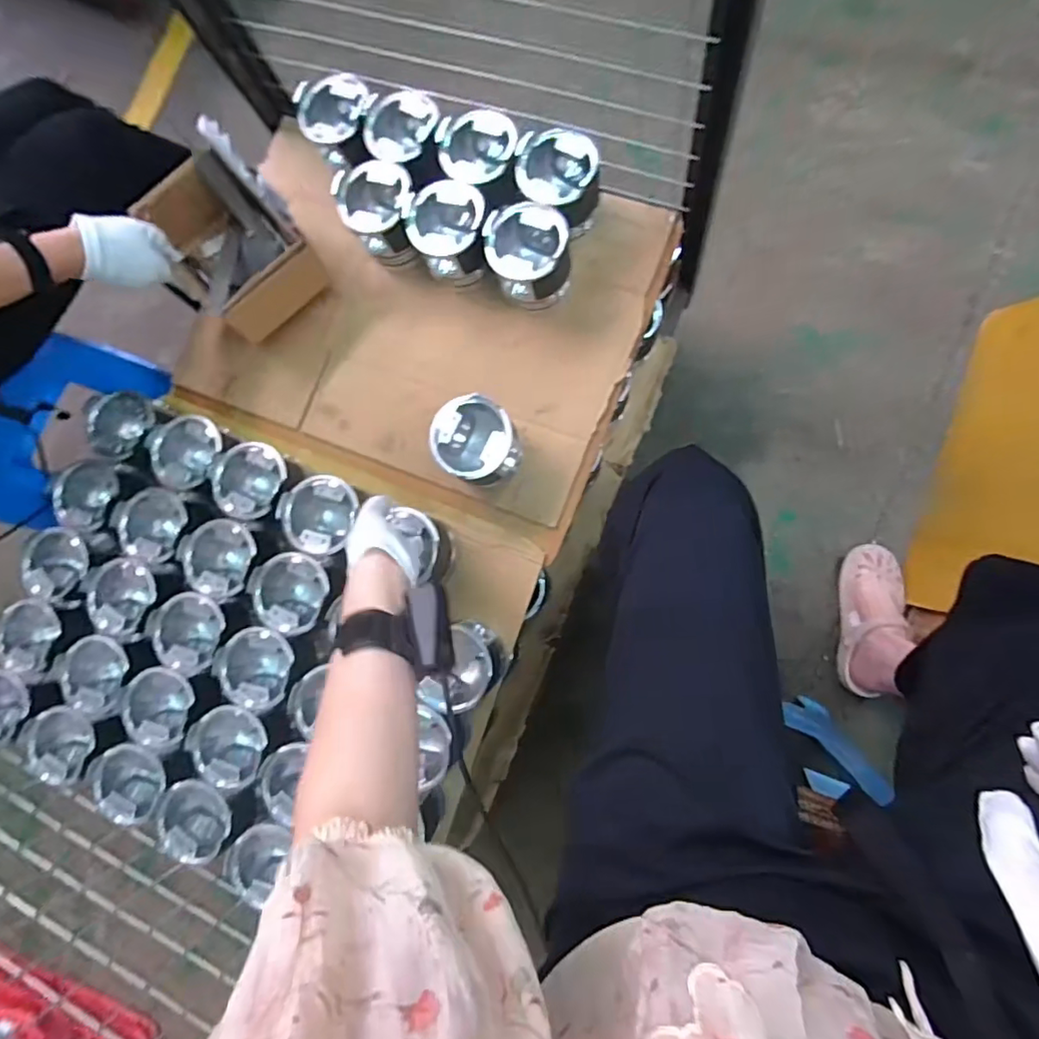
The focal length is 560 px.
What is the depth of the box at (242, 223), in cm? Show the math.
Endpoints: (172, 171), (295, 316)
Real span ≈ 26.0 cm
Apparent span = √((295 − 172)² + (316 − 171)²) = 190 px
Distance from the camera = focal length × real span / apparent span = 560 × 26.0 / 190 = 76.6 cm
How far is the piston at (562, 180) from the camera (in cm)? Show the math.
Endpoints: (573, 130), (574, 232)
Real span ≈ 13.2 cm
Apparent span = √((574 − 573)² + (232 − 130)²) = 102 px
Distance from the camera = focal length × real span / apparent span = 560 × 13.2 / 102 = 72.5 cm
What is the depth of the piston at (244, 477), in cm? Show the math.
Endpoints: (249, 441), (249, 521)
Real span ≈ 10.3 cm
Apparent span = 521 − 441 = 80 px
Distance from the camera = focal length × real span / apparent span = 560 × 10.3 / 80 = 72.1 cm
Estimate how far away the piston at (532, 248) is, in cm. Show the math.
Endpoints: (526, 201), (527, 307)
Real span ≈ 13.7 cm
Apparent span = √((527 − 526)² + (307 − 201)²) = 106 px
Distance from the camera = focal length × real span / apparent span = 560 × 13.7 / 106 = 72.4 cm
